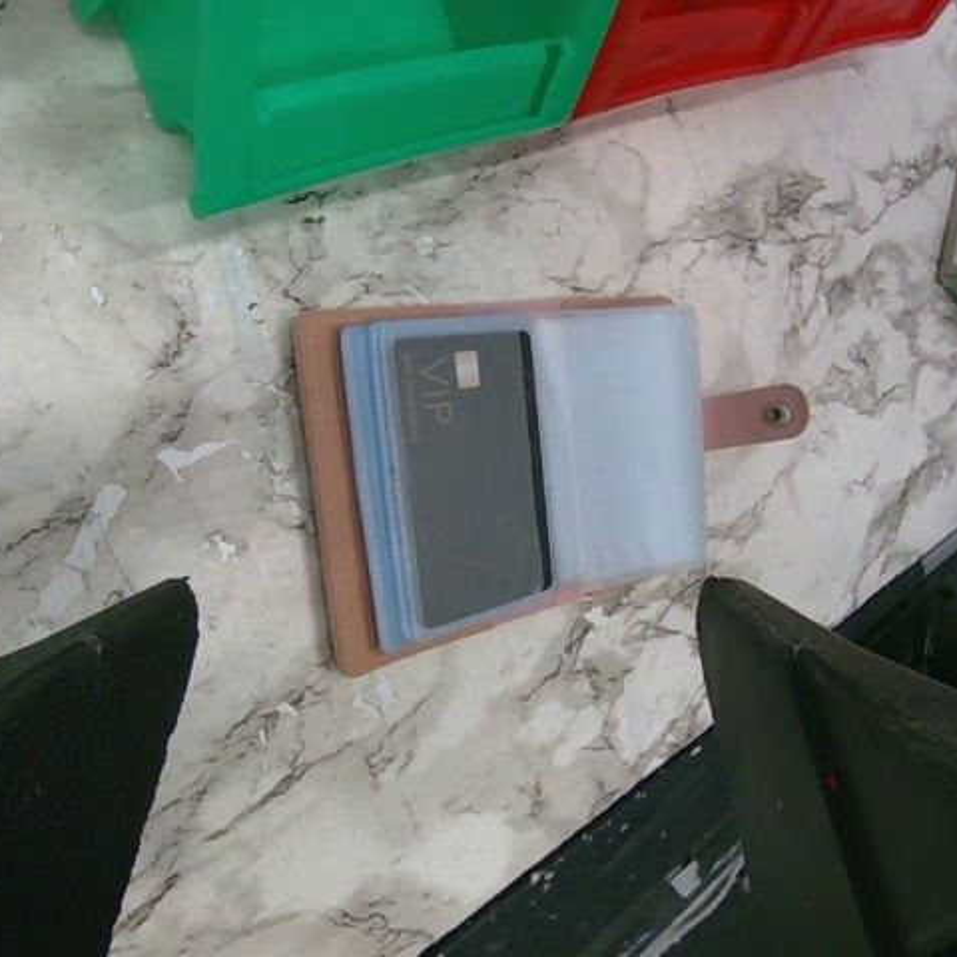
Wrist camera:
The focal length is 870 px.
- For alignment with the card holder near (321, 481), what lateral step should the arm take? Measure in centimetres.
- left 3.8 centimetres
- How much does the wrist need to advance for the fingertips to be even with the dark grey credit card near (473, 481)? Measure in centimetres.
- 9.2 centimetres
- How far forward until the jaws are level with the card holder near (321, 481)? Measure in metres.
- 0.073 metres
